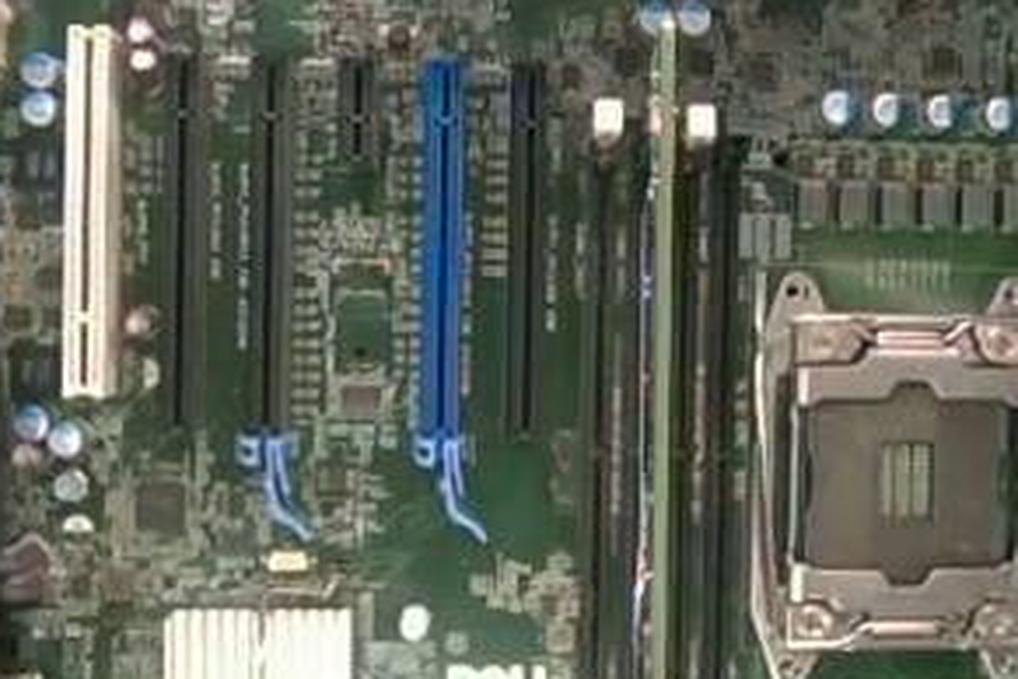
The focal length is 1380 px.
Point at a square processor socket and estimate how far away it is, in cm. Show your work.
Pixel: (904, 463)
Opposite edges: (909, 316), (909, 649)
Apparent span = 649 - 316 = 333 px
Real span ≈ 8.3 cm
Distance = focal length * real span / apparent span = 1380 * 8.3 / 333 = 34.4 cm
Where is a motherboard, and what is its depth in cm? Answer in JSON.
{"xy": [515, 306], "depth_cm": 33.5}
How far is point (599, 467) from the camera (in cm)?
33.9
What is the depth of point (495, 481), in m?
0.338
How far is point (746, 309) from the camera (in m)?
0.341
